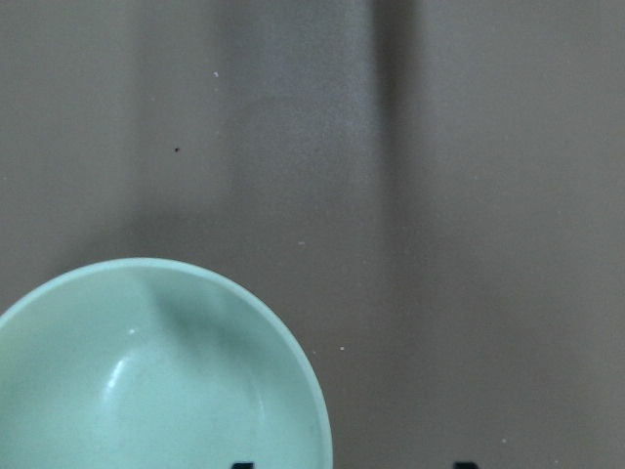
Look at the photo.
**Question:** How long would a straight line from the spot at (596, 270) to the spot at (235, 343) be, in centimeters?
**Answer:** 17.1

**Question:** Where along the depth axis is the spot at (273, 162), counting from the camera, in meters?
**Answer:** 0.222

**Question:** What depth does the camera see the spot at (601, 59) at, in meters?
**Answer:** 0.227

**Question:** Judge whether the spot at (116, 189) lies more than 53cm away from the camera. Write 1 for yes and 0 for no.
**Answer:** 0

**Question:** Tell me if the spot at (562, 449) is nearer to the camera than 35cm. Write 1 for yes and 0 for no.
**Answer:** 1

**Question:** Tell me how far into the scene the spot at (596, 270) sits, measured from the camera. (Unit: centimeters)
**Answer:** 21.3

